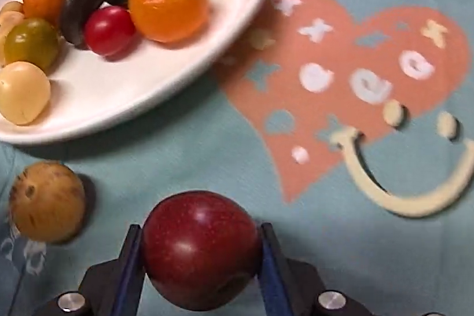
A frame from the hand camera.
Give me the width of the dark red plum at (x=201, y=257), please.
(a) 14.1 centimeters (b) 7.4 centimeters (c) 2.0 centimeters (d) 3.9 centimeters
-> d
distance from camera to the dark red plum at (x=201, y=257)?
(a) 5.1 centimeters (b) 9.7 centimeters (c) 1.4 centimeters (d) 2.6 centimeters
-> b
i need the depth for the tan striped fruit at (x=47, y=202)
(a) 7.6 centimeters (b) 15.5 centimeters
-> b
